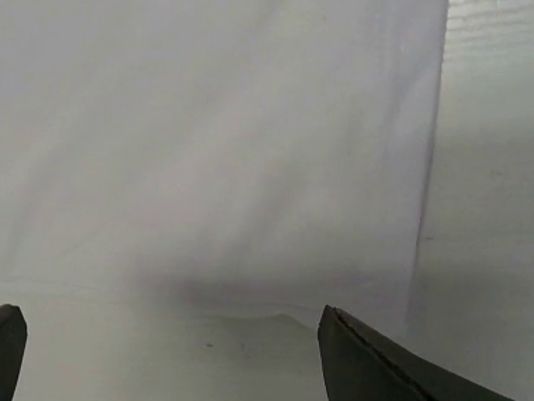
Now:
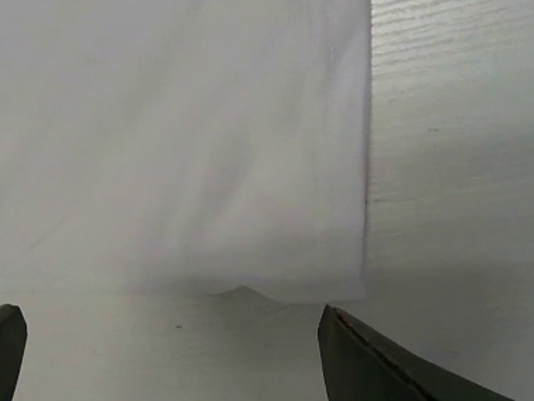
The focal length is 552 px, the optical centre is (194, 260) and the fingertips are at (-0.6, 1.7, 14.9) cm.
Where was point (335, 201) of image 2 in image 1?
[388, 226]
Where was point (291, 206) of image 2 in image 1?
[342, 230]
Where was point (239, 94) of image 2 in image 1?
[298, 117]
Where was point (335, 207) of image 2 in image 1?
[387, 231]
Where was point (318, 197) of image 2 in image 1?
[370, 224]
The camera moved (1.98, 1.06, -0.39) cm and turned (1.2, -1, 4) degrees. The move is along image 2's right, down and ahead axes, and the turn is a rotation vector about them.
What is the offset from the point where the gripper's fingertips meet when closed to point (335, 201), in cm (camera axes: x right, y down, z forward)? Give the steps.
Same point in image 1: (388, 226)
Lens distortion: small
Without the rotation = (388, 226) rotated by (-1.2, 1, -4) degrees = (396, 224)
Parallax in x = 396 − 335 = 61 px
Pixels from centre = 396 − 194 = 202 px
Depth = (focal length × move right − pixels from centre × move ahead) ÷ parallax = (552 × 1.98 − 202 × (-0.39)) ÷ 61 = (1092.96 − (-78.78)) ÷ 61 = 1171.74 ÷ 61 = 19.2 cm
Right of the camera = (x − centre x) × depth ÷ focal length = (335 − 194) × 19.2 ÷ 552 = 4.9 cm
Down from the camera = (y − centre y) × depth ÷ focal length = (201 − 260) × 19.2 ÷ 552 = -2.1 cm
From the fingertips = (right, down, depth) − fingertips = (4.9, -2.1, 19.2) − (-0.6, 1.7, 14.9) = (5.5, -3.8, 4.3) cm
Would the fingertips close on that exact spot? no
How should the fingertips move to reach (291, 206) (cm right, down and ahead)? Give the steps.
Same point in image 1: (342, 230)
Lens distortion: small
Without the rotation = (342, 230) rotated by (-1.2, 1, -4) degrees = (350, 231)
Parallax in x = 350 − 291 = 59 px
Pixels from centre = 350 − 194 = 156 px
Depth = (focal length × move right − pixels from centre × move ahead) ÷ parallax = (552 × 1.98 − 156 × (-0.39)) ÷ 59 = (1092.96 − (-60.84)) ÷ 59 = 1153.8 ÷ 59 = 19.6 cm
Right of the camera = (x − centre x) × depth ÷ focal length = (291 − 194) × 19.6 ÷ 552 = 3.4 cm
Down from the camera = (y − centre y) × depth ÷ focal length = (206 − 260) × 19.6 ÷ 552 = -1.9 cm
From the fingertips = (right, down, depth) − fingertips = (3.4, -1.9, 19.6) − (-0.6, 1.7, 14.9) = (4.0, -3.6, 4.7) cm
Would the fingertips close on that exact spot? no
